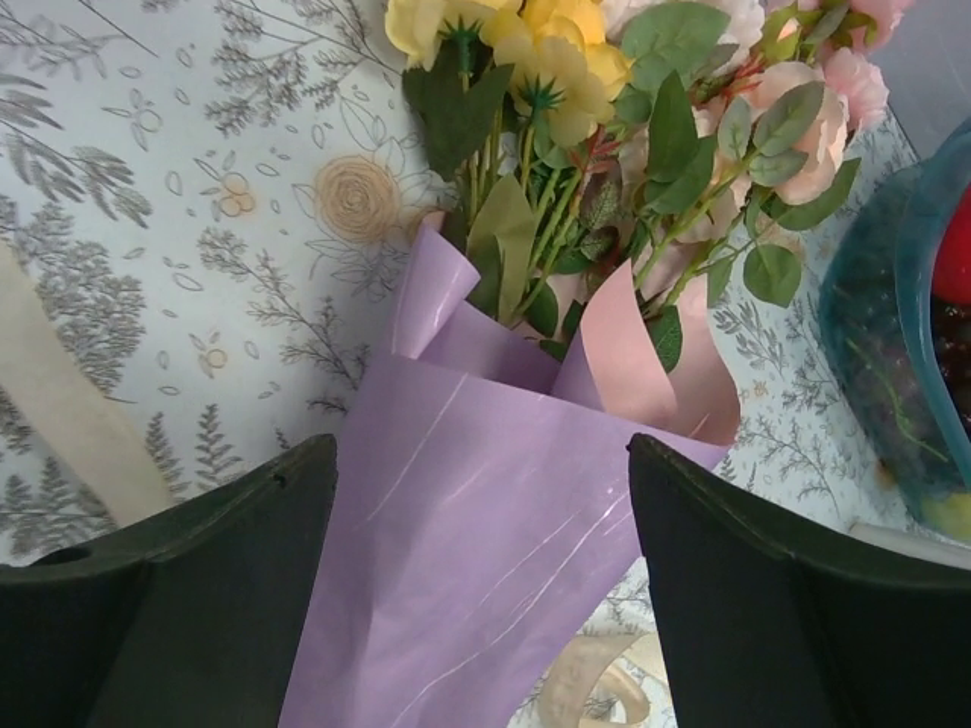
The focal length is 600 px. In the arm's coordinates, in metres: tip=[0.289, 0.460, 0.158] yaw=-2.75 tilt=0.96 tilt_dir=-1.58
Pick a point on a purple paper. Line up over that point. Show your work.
Purple paper: pixel (480, 531)
Where the gripper would land: (386, 421)
Gap right in the image ≈ 0.030 m
Gap up in the image ≈ -0.040 m
Image right, in the arm's axes = (cos(yaw), sin(yaw)) = (cos(-2.75), sin(-2.75)) = (-0.924, -0.382)
Image up, in the arm's axes = (-sin(yaw), cos(yaw)) = (0.382, -0.924)
Move = gap right × image right + gap up × image up = 0.030 × (-0.924, -0.382) + (-0.040) × (0.382, -0.924) = (-0.043, 0.026) m
Goal = tip + move = (0.289, 0.460) + (-0.043, 0.026) = (0.246, 0.486) m
Distance to move = √((-0.043)² + 0.026²) = 0.050 m
Lined up already (within 0.02 m)? 0.050 ≥ 0.02, so no
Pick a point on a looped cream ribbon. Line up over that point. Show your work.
Looped cream ribbon: pixel (587, 666)
Where the gripper would land: (386, 421)
Gap right in the image ≈ 0.137 m
Gap up in the image ≈ -0.148 m
Image right, in the arm's axes = (cos(yaw), sin(yaw)) = (cos(-2.75), sin(-2.75)) = (-0.924, -0.382)
Image up, in the arm's axes = (-sin(yaw), cos(yaw)) = (0.382, -0.924)
Move = gap right × image right + gap up × image up = 0.137 × (-0.924, -0.382) + (-0.148) × (0.382, -0.924) = (-0.183, 0.084) m
Goal = tip + move = (0.289, 0.460) + (-0.183, 0.084) = (0.106, 0.544) m
Distance to move = √((-0.183)² + 0.084²) = 0.201 m
Lined up already (within 0.02 m)? 0.201 ≥ 0.02, so no
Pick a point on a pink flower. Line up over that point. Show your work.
Pink flower: pixel (854, 76)
Where the gripper would land: (386, 421)
Gap right in the image ≈ 0.302 m
Gap up in the image ≈ 0.196 m
Image right, in the arm's axes = (cos(yaw), sin(yaw)) = (cos(-2.75), sin(-2.75)) = (-0.924, -0.382)
Image up, in the arm's axes = (-sin(yaw), cos(yaw)) = (0.382, -0.924)
Move = gap right × image right + gap up × image up = 0.302 × (-0.924, -0.382) + 0.196 × (0.382, -0.924) = (-0.204, -0.296) m
Goal = tip + move = (0.289, 0.460) + (-0.204, -0.296) = (0.085, 0.164) m
Distance to move = √((-0.204)² + (-0.296)²) = 0.359 m
Lined up already (within 0.02 m)? 0.359 ≥ 0.02, so no
